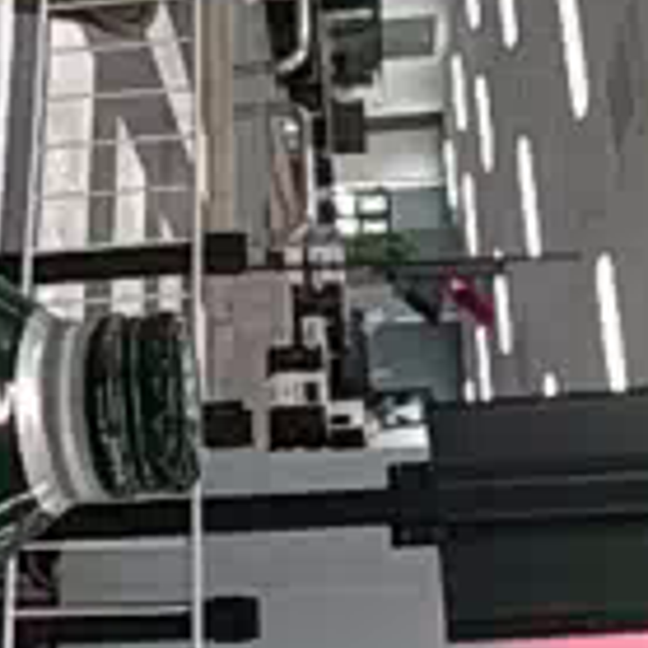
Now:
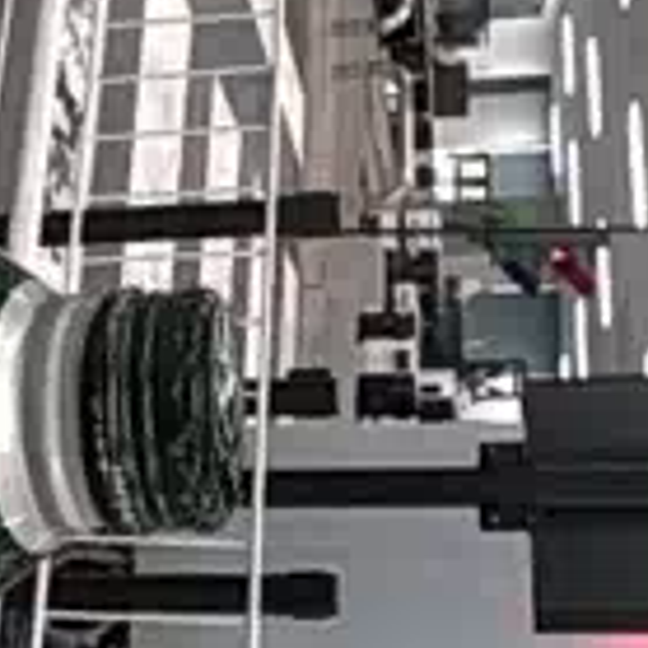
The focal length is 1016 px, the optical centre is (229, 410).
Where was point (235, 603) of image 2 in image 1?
[161, 631]
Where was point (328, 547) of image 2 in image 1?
[249, 571]
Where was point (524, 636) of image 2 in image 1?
[438, 647]
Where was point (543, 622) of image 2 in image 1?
[454, 632]
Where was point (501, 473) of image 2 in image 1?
[409, 492]
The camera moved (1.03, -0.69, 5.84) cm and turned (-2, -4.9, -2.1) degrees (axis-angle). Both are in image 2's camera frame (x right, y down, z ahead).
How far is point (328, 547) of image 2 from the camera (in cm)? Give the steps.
In image 1: (249, 571)
Lens distortion: small
With the camera's turn undone = (249, 571) rotated by (2, 4.9, 2.1) degrees = (331, 538)
Parallax in y = 538 - 547 = -9 px, too small to triangulate
Depth by eye ~ 204.1 cm
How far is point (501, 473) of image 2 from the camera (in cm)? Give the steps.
In image 1: (409, 492)
Lens distortion: small
With the camera's turn undone = (409, 492) rotated by (2, 4.9, 2.1) degrees = (497, 466)
Parallax in y = 466 - 473 = -7 px, too small to triangulate
Depth by eye ~ 122.2 cm
